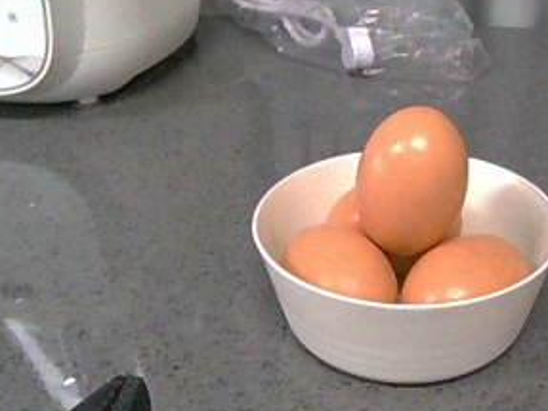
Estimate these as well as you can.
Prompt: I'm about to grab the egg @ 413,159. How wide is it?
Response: Approximately 1.6 in.

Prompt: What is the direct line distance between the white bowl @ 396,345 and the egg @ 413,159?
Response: Just about 2.6 in.

